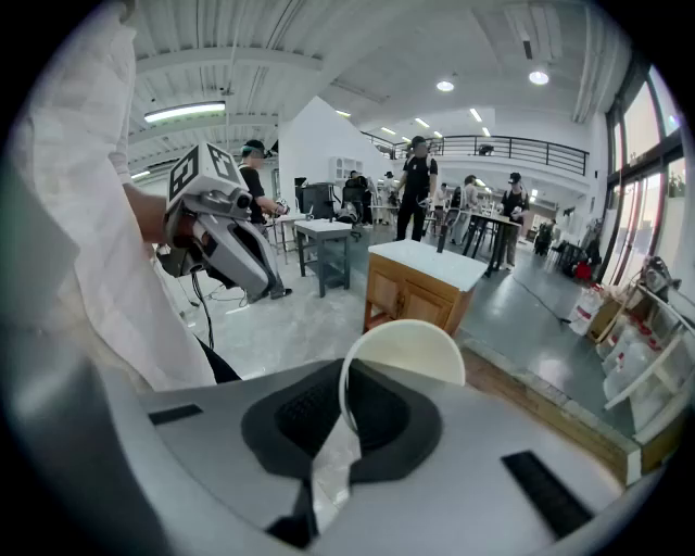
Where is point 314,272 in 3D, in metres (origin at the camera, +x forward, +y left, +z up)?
(2.268, 0.509, 0.080)

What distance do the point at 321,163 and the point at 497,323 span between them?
14.143ft

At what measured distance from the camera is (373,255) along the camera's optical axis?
39.93 inches

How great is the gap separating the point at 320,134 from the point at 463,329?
4.40 meters

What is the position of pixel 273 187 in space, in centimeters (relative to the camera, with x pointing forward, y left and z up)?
(389.7, 211.5, 247.2)

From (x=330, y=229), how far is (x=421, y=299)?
1.13 meters

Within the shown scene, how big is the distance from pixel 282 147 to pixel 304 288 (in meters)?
2.78

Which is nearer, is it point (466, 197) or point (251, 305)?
point (251, 305)

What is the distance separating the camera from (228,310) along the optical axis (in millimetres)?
1574

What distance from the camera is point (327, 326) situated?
4.934ft

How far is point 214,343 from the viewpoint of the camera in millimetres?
1159

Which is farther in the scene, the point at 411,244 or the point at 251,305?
the point at 251,305

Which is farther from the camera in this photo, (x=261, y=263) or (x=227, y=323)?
(x=227, y=323)

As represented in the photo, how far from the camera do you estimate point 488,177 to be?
3.74 m

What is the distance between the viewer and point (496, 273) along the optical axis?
6.404 feet

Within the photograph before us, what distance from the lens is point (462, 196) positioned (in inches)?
111.31

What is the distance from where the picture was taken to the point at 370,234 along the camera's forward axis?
3521mm
